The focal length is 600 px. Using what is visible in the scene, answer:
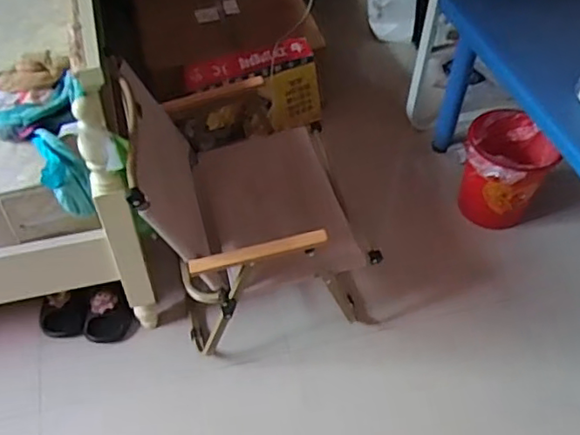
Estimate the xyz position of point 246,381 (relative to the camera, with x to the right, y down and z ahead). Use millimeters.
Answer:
(-108, 407, 1467)

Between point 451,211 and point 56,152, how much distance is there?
1243mm

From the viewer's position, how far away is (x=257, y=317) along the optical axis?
4.895 feet

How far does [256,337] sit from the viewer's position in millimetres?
1485

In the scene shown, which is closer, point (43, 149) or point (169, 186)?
point (43, 149)

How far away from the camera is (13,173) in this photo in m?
1.08

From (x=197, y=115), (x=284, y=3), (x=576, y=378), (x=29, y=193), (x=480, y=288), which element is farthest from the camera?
(x=284, y=3)

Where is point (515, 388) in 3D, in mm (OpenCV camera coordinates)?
(544, 413, 1434)

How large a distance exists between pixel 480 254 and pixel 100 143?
116.9 centimetres

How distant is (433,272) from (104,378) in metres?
0.96

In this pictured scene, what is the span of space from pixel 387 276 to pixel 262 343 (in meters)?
0.48

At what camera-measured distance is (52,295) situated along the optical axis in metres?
1.44

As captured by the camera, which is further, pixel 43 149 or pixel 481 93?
pixel 481 93

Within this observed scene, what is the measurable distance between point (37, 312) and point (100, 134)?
2.347 ft

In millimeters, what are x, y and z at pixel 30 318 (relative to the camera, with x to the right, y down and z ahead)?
(-648, 252, 1471)

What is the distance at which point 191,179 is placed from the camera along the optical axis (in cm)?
140.0

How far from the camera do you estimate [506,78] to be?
140.9 centimetres

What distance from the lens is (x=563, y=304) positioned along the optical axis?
1.47 metres

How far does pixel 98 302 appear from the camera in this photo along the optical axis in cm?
141.9

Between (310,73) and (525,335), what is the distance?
937mm

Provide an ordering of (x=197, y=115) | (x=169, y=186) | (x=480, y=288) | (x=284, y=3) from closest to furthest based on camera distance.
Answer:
(x=169, y=186) < (x=480, y=288) < (x=197, y=115) < (x=284, y=3)

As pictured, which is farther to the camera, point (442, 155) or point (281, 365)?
point (442, 155)

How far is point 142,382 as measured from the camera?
1.45 metres
